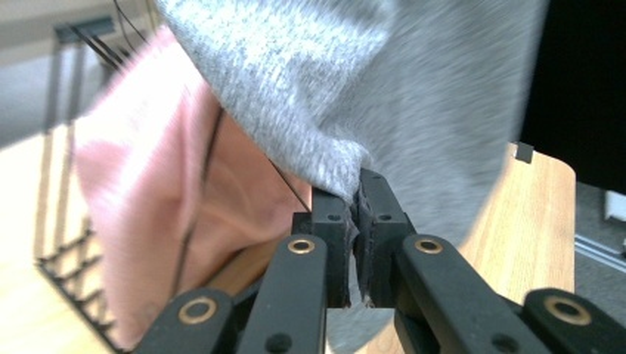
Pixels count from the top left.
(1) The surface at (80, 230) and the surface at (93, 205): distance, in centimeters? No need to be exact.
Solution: 19
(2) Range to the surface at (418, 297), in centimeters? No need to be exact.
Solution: 6
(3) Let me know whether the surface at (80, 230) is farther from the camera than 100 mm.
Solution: Yes
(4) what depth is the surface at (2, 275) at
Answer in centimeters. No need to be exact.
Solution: 27
